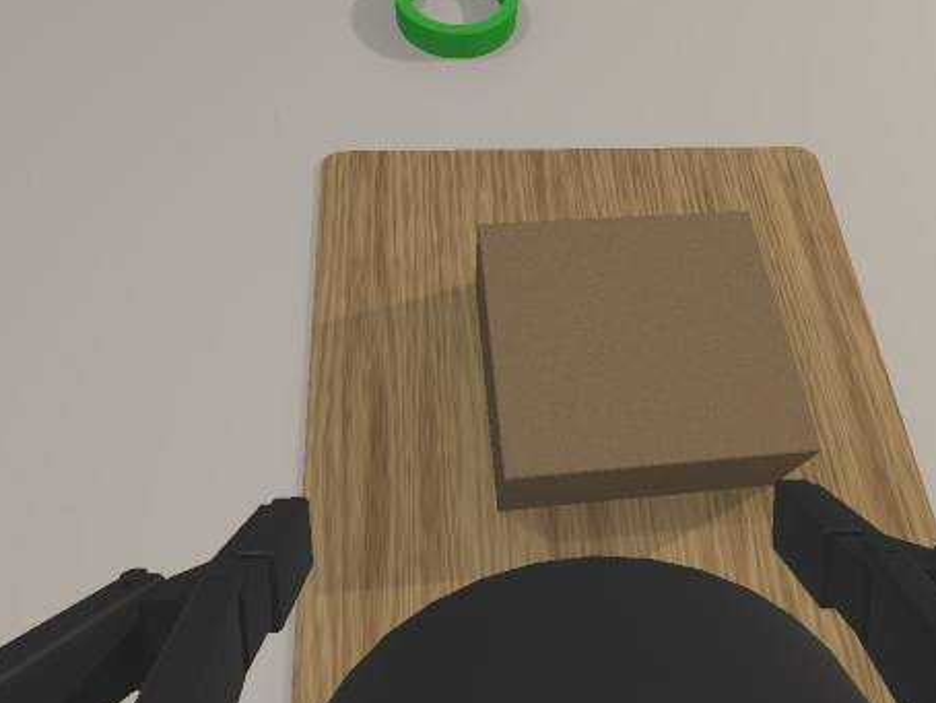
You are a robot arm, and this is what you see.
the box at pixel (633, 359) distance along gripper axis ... 218 millimetres
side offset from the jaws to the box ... Right 62 millimetres
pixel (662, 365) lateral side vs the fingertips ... Right
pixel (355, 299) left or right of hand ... Left
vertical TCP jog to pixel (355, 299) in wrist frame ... Up 8 millimetres
